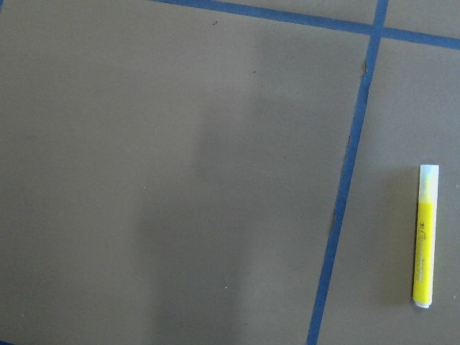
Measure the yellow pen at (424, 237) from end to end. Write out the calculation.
True size ≈ 13.2 cm
Endpoints: (421, 307), (429, 165)
Size in pixels = sqrt((429 - 421)^2 + (307 - 165)^2) = 142 px
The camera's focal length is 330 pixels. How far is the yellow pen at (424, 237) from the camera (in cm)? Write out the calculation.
Depth = focal length * true size / size in pixels = 330 * 13.2 / 142 = 30.7 cm
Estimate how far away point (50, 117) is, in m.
0.355
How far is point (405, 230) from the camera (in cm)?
31.9
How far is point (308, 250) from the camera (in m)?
0.327
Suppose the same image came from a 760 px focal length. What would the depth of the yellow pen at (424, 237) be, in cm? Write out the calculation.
Depth = focal length * true size / size in pixels = 760 * 13.2 / 142 = 70.6 cm
